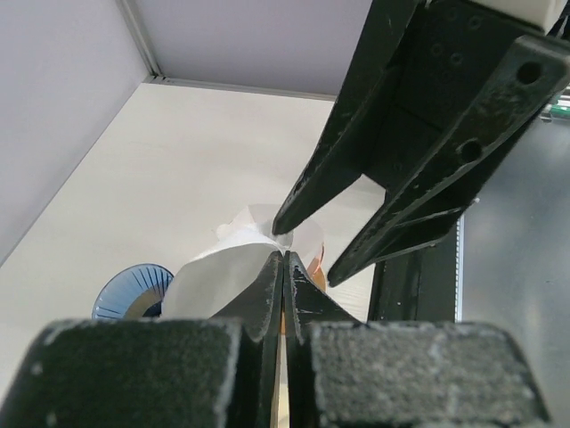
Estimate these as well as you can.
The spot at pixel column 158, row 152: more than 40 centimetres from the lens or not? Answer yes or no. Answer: Yes
